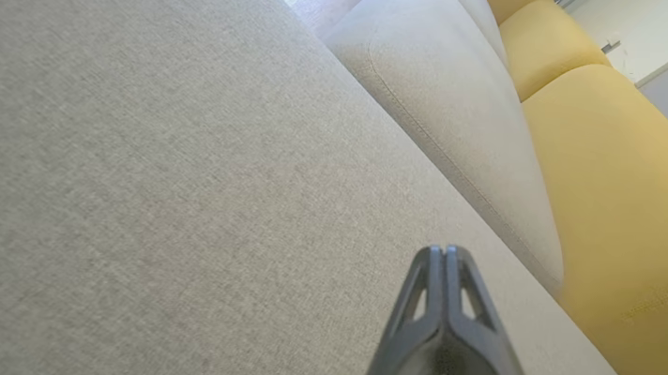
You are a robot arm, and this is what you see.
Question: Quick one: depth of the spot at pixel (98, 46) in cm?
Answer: 23.8 cm

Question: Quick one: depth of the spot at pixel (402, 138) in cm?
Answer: 45.5 cm

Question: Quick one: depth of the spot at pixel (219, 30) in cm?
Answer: 31.6 cm

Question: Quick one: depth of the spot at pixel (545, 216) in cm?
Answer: 81.9 cm

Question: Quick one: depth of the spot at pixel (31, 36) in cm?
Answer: 21.6 cm

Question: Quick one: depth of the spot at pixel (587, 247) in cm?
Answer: 83.0 cm

